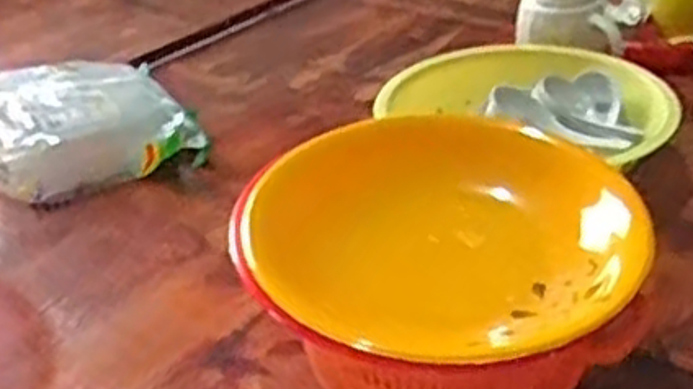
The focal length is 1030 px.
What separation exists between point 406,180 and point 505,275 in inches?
3.51

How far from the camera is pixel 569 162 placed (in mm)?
676

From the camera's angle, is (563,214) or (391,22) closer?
(563,214)

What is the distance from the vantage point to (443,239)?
655 mm

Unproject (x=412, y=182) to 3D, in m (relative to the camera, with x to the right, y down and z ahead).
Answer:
(0.043, -0.008, 0.663)

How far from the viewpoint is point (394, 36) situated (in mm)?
1210

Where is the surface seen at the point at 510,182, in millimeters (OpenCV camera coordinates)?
(108, -8, 672)

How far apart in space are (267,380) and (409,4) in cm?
71.7

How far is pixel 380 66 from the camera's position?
1149 mm

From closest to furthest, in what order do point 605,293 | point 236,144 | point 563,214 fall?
point 605,293
point 563,214
point 236,144

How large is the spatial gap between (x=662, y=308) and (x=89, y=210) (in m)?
0.50

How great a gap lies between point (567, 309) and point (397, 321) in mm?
99

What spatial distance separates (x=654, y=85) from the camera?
2.889ft

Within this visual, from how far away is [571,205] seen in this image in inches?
25.81

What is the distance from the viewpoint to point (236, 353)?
27.79 inches

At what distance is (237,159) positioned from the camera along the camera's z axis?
101.6 cm

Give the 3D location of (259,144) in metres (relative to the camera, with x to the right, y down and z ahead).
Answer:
(-0.087, -0.050, 1.023)

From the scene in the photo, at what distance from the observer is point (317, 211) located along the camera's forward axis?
2.068 feet

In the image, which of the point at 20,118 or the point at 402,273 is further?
the point at 20,118

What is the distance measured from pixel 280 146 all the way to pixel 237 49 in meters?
0.22

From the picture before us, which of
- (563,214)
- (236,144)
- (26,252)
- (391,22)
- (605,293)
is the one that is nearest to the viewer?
(605,293)

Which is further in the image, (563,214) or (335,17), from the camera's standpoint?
(335,17)

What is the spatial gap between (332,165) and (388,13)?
2.146 feet
